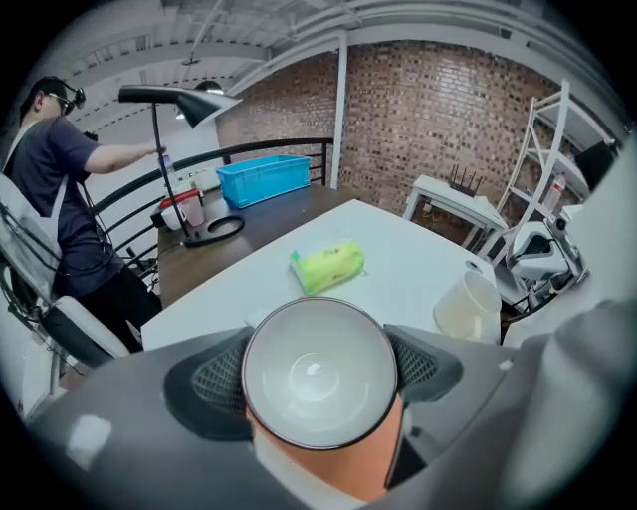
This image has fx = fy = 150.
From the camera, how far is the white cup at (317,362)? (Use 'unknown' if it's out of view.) 8.2 cm.
